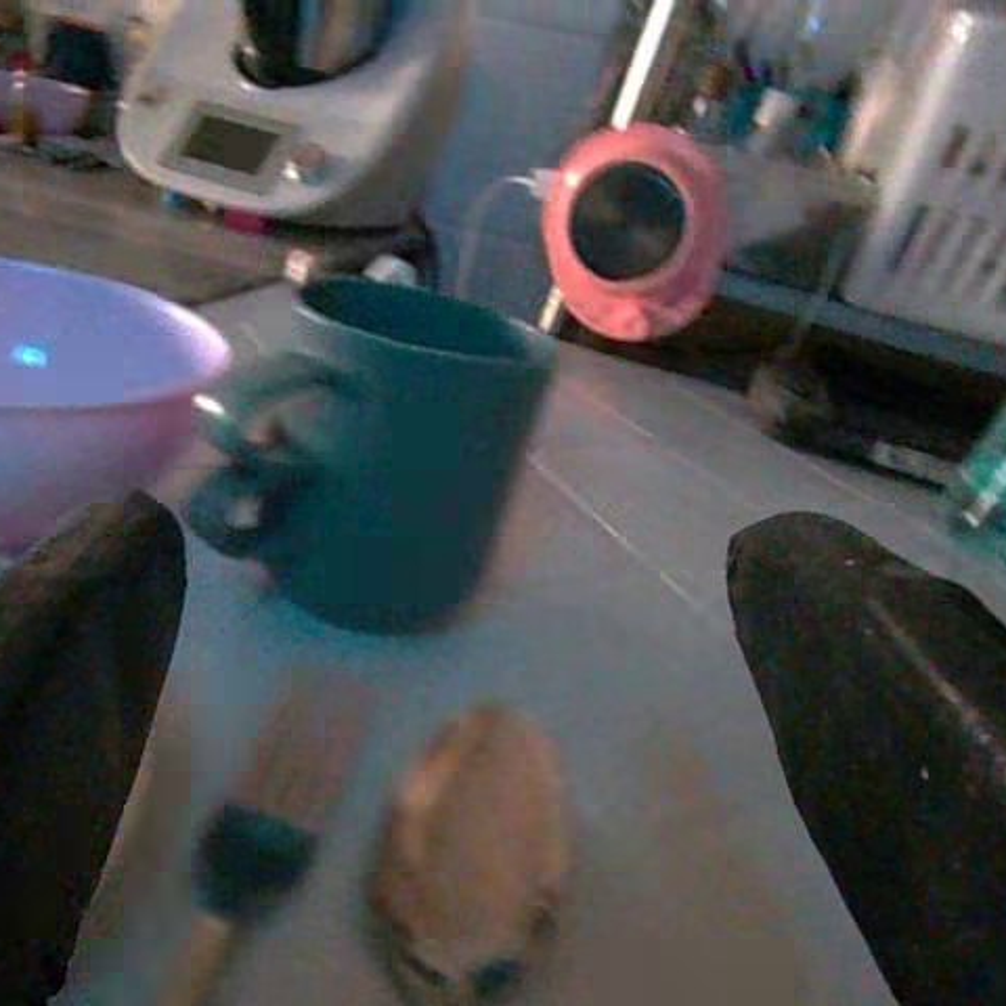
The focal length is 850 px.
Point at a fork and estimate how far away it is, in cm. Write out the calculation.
Position in the image: (258, 843)
Edge pixels: (212, 817), (311, 866)
Size in the image = √((311 - 212)² + (866 - 817)²) = 110 px
Physical size ≈ 2.3 cm
Distance from the camera = focal length · physical size / size in the image = 850 · 2.3 / 110 = 17.8 cm
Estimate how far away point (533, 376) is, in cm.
21.2
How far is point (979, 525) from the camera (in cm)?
43.1
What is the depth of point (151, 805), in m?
0.171
